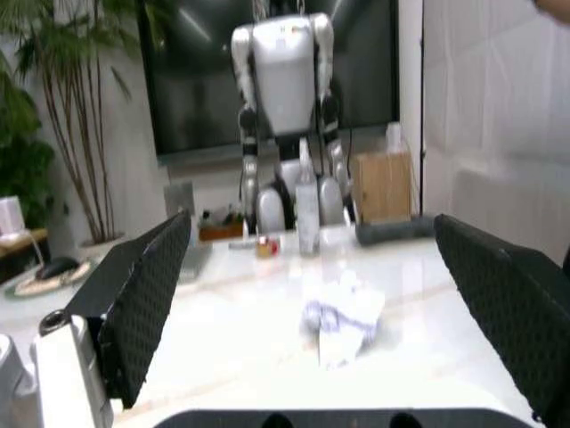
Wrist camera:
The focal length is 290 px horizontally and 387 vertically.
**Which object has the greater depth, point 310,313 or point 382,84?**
point 382,84

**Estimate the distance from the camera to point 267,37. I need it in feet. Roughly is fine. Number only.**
3

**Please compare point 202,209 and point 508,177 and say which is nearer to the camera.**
point 508,177

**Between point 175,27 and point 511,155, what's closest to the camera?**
point 511,155

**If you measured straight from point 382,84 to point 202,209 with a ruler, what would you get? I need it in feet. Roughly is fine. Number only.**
5

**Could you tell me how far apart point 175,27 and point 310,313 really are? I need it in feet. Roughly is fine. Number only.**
7

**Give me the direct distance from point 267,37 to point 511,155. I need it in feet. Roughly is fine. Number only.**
4

